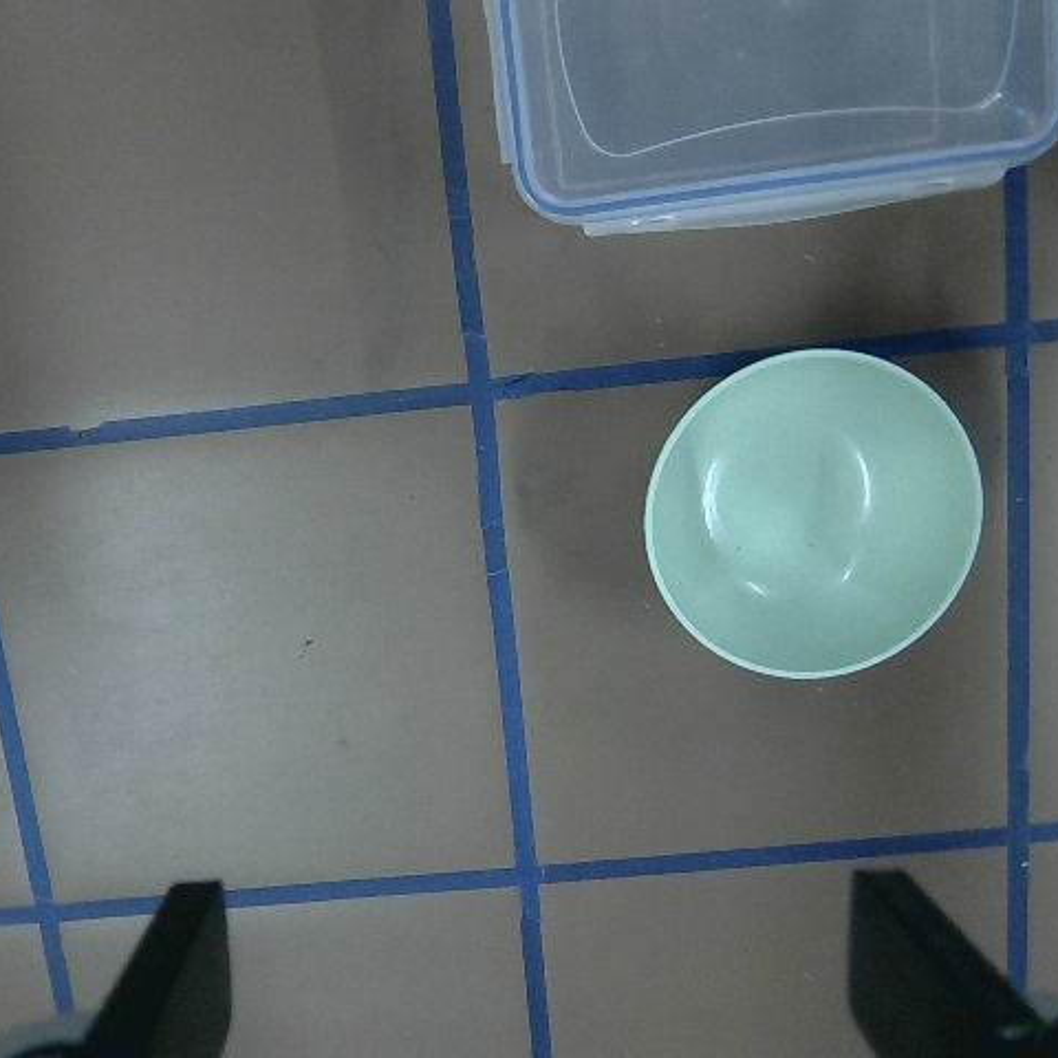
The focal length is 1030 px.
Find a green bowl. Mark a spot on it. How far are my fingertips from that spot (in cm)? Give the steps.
Where the fingertips would meet: at (531, 898), depth ~ 16.0 cm
Green bowl: at (812, 523), depth ~ 46.5 cm
Ahead = object depth - fingertip depth = 46.5 - 16.0 = 30.5 cm
Right of the fingertips ~ 14.9 cm
Down from the fingertips ~ -6.0 cm
Distance = sqrt(ahead**2 + right**2 + down**2) = sqrt(30.5**2 + 14.9**2 + (-6.0)**2) = 34.5 cm
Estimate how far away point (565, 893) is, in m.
0.509
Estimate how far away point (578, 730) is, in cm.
49.3
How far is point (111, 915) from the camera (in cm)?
52.1
